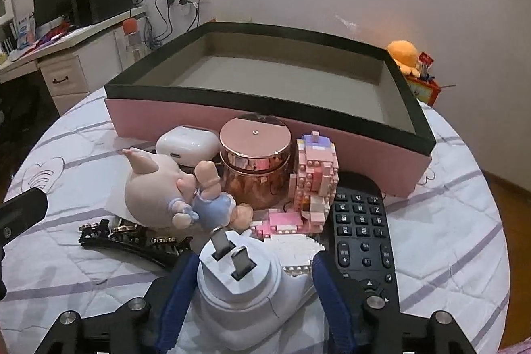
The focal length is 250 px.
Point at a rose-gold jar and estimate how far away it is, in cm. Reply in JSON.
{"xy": [255, 142], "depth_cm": 14.9}
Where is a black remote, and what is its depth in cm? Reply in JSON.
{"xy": [356, 229], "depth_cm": 14.8}
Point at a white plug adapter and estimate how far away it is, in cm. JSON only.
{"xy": [246, 296], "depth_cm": 9.4}
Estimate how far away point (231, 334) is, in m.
0.102
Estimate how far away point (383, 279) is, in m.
0.128
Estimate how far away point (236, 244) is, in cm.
10.4
